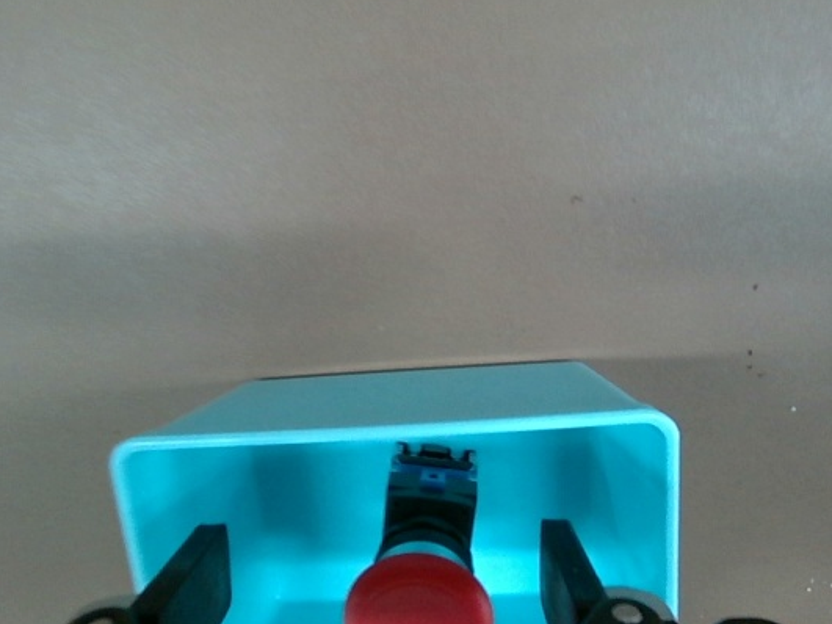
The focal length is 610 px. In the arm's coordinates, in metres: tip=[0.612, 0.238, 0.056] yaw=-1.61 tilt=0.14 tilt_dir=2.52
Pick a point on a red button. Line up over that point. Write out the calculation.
Red button: pixel (417, 615)
Spot straight below the gripper: (386, 542)
Gap right in the picture ≈ 0.009 m
Gap up in the picture ≈ -0.011 m
Picture right, in the arm's axes = (cos(yaw), sin(yaw)) = (cos(-1.61), sin(-1.61)) = (-0.039, -0.999)
Picture up, in the arm's axes = (-sin(yaw), cos(yaw)) = (0.999, -0.039)
Move = gap right · picture right + gap up · picture up = 0.009 · (-0.039, -0.999) + (-0.011) · (0.999, -0.039) = (-0.011, -0.009) m
New position = tip + move = (0.612, 0.238) + (-0.011, -0.009) = (0.601, 0.229) m
Distance to move = √((-0.011)² + (-0.009)²) = 0.014 m
Lined up before the move (within 0.02 m)? 0.014 < 0.02, so yes
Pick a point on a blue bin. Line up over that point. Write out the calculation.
Blue bin: pixel (282, 461)
Spot straight below the gripper: (386, 542)
Gap right in the picture ≈ -0.049 m
Gap up in the picture ≈ -0.007 m (measured parallel to the ground, though from here the point appears above the landing spot)
Picture right, in the arm's axes = (cos(yaw), sin(yaw)) = (cos(-1.61), sin(-1.61)) = (-0.039, -0.999)
Picture up, in the arm's axes = (-sin(yaw), cos(yaw)) = (0.999, -0.039)
Move = gap right · picture right + gap up · picture up = -0.049 · (-0.039, -0.999) + (-0.007) · (0.999, -0.039) = (-0.005, 0.049) m
New position = tip + move = (0.612, 0.238) + (-0.005, 0.049) = (0.607, 0.287) m
Distance to move = √((-0.005)² + 0.049²) = 0.049 m
Lined up before the move (within 0.02 m)? 0.049 ≥ 0.02, so no
